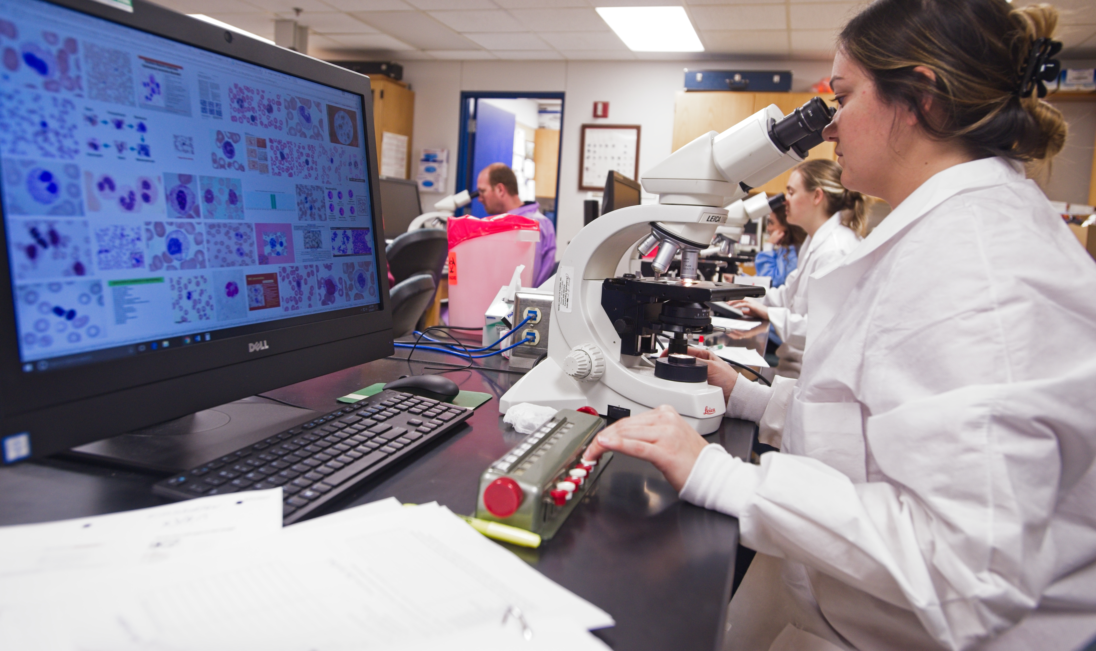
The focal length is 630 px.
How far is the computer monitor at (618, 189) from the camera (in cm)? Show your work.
Edges: (609, 170), (609, 212)
Physical size ≈ 12.5 cm
Size in the image = 212 - 170 = 42 px
Depth = focal length × physical size / size in the image = 630 × 12.5 / 42 = 187.5 cm
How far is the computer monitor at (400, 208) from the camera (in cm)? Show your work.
Edges: (387, 177), (393, 238)
Physical size ≈ 34.4 cm
Size in the image = √((393 - 387)² + (238 - 177)²) = 61 px
Depth = focal length × physical size / size in the image = 630 × 34.4 / 61 = 355.3 cm
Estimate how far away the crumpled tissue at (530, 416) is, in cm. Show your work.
Edges: (503, 420), (557, 410)
Physical size ≈ 7.5 cm
Size in the image = √((557 - 503)² + (420 - 410)²) = 55 px
Depth = focal length × physical size / size in the image = 630 × 7.5 / 55 = 85.9 cm
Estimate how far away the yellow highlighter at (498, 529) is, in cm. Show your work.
Edges: (455, 514), (540, 536)
Physical size ≈ 7.4 cm
Size in the image = √((540 - 455)² + (536 - 514)²) = 88 px
Depth = focal length × physical size / size in the image = 630 × 7.4 / 88 = 53.0 cm
